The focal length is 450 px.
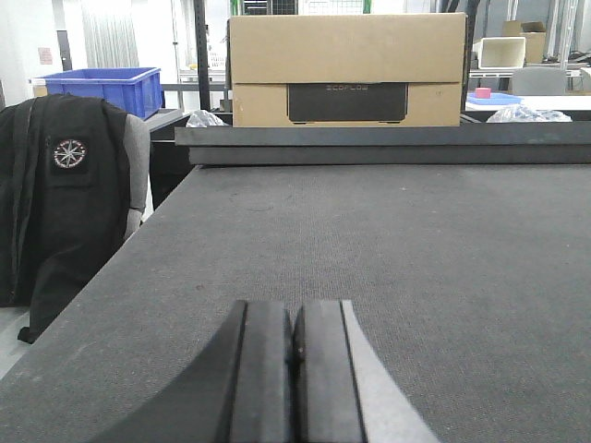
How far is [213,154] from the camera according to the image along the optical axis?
915 mm

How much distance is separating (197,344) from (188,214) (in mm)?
335

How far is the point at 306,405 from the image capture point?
76 millimetres

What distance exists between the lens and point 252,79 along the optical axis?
0.89 meters

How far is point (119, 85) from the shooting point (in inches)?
54.85

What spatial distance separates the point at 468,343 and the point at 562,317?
101mm

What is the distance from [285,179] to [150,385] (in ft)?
1.86

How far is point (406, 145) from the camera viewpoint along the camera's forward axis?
92.9 cm

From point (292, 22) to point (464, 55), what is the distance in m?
0.38

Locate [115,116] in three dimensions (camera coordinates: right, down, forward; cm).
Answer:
(-40.0, -20.6, 107.0)

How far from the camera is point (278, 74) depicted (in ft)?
2.92

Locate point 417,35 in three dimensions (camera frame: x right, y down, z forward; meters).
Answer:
(0.251, -0.324, 0.875)

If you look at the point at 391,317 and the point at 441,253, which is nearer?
the point at 391,317

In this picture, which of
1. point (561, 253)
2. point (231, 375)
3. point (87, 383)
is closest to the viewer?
point (231, 375)

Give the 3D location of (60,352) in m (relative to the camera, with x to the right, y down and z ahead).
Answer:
(-0.189, 0.123, 0.383)

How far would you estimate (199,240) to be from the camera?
59.6cm

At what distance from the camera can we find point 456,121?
942 mm

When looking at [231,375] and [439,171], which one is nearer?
[231,375]

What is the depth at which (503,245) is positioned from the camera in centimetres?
55.7

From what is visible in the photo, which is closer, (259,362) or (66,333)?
(259,362)

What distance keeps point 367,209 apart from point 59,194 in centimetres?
69.0

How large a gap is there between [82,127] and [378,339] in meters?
0.88

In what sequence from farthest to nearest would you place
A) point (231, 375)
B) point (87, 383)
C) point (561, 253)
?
point (561, 253), point (87, 383), point (231, 375)
